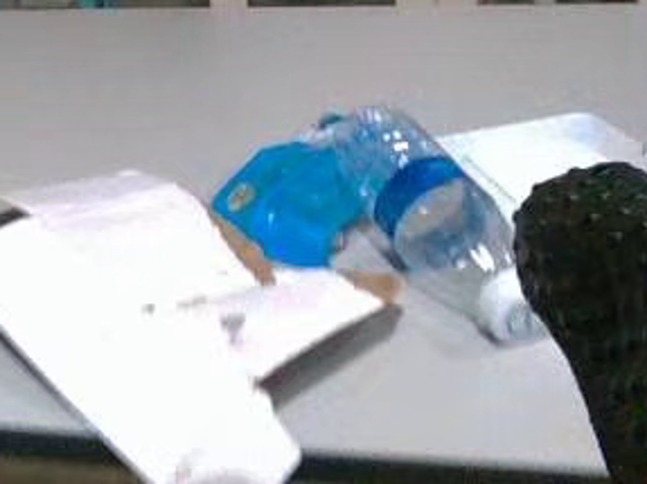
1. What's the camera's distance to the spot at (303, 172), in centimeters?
I'd say 49.8cm.
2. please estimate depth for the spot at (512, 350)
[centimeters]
About 39.9cm from the camera.
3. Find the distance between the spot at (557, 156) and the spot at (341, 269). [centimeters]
Around 12.3cm.
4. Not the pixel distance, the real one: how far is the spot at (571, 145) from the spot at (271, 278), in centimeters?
About 17.2cm.
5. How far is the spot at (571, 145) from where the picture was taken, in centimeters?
48.8cm.
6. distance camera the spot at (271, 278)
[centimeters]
Around 43.4cm.
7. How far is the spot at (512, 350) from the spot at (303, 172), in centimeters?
Roughly 15.5cm in a straight line.
